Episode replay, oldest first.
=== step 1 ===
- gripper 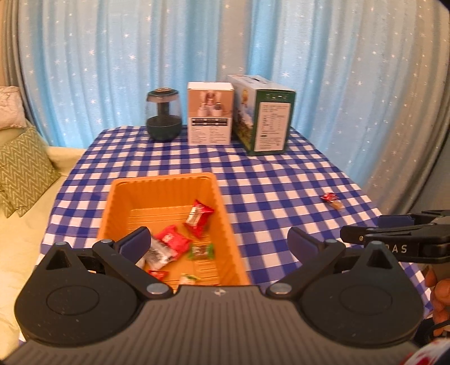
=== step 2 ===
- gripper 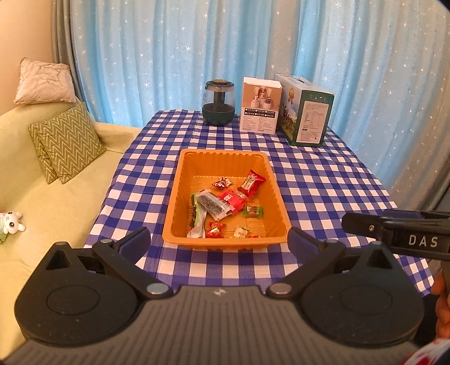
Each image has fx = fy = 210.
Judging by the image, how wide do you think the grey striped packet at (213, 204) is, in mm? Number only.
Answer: 39
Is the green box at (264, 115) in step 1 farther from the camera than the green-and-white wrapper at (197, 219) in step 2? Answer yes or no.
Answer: yes
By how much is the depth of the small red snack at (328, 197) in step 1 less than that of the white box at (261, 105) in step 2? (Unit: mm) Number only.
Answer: 223
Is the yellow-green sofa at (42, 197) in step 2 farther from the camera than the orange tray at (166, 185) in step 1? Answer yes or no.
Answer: yes
